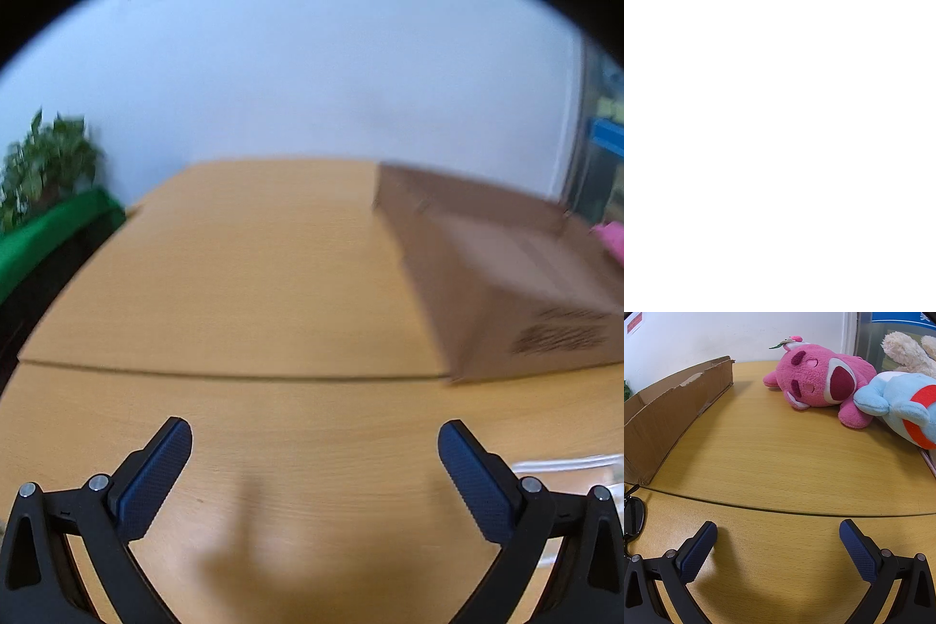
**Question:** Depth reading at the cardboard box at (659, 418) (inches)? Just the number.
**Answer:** 5.4

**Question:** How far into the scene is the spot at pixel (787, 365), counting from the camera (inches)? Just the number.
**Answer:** 7.6

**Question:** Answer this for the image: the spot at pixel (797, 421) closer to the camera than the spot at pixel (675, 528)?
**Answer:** No.

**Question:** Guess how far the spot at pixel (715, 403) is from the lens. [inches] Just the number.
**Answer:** 10.2

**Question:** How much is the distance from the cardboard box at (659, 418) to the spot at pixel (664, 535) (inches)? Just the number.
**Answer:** 5.7

